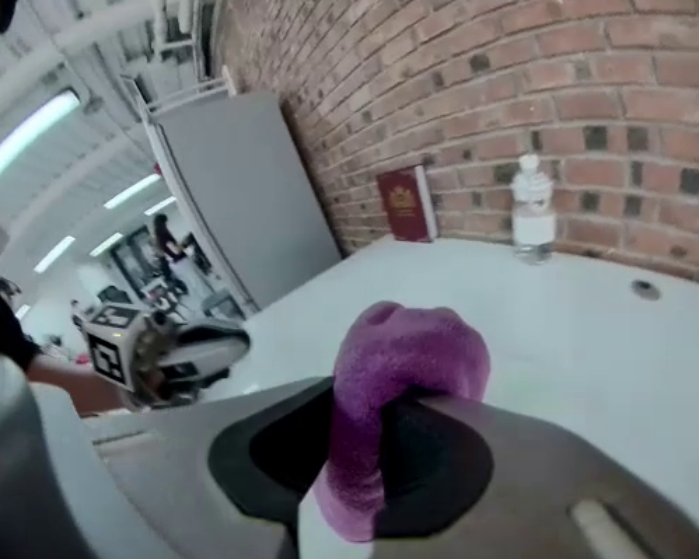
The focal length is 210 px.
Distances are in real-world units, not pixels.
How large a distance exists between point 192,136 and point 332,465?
1.036 m

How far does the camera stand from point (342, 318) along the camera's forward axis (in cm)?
45.1

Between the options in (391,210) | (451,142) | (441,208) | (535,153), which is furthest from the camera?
(391,210)

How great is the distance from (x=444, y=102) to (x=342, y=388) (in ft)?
1.867

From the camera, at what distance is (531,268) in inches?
13.46

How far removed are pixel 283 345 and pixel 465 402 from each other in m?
0.427

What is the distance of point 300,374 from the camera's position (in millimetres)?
353

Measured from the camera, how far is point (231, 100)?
0.656m

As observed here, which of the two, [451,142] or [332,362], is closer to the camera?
[332,362]

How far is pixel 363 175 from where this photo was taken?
73.1 cm

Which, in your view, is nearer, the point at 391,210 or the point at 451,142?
the point at 451,142

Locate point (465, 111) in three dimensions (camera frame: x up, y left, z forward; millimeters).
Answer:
(361, -248, 345)

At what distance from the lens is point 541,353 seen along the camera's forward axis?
0.210 metres

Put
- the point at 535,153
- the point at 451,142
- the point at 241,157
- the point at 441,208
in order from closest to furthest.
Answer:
the point at 535,153 < the point at 451,142 < the point at 441,208 < the point at 241,157

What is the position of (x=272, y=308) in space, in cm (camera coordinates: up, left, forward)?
(-8.8, 22.8, 60.7)

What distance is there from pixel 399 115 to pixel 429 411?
0.643m

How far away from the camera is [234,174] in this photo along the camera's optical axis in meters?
0.754

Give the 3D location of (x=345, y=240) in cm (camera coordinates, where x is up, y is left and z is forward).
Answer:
(21.2, 2.3, 112.7)

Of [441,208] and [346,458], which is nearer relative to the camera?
[346,458]

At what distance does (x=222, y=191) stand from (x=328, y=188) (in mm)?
474

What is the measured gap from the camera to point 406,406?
0.069 metres

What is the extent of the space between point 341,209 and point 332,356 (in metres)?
0.782

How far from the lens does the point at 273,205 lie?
87.4cm
